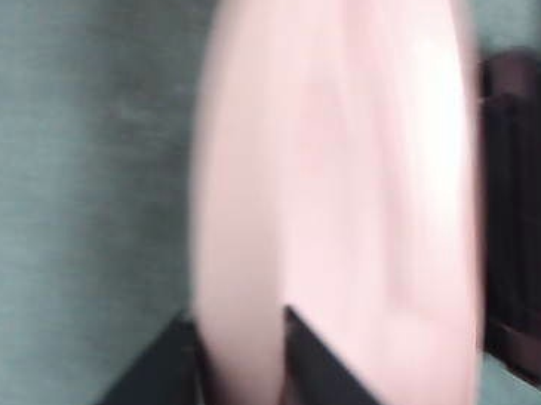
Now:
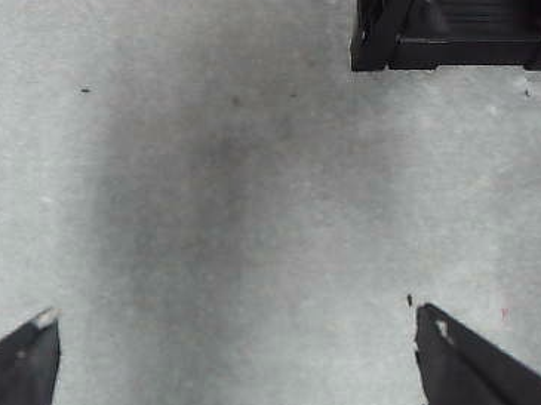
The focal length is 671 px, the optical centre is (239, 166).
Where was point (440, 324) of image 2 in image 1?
on the gripper
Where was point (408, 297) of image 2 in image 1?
out of view
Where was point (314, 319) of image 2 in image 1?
out of view
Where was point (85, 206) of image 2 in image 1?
out of view
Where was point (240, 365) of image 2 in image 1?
out of view
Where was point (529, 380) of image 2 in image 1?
on the gripper
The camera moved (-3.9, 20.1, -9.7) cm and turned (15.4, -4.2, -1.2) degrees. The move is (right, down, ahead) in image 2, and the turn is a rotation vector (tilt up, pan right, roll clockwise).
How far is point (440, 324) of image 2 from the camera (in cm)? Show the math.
In image 1: it moves with the camera, so can't triangulate
Estimated depth ≈ 11.1 cm
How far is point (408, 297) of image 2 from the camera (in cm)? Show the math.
In image 1: out of view, so can't triangulate
Estimated depth ≈ 30.9 cm
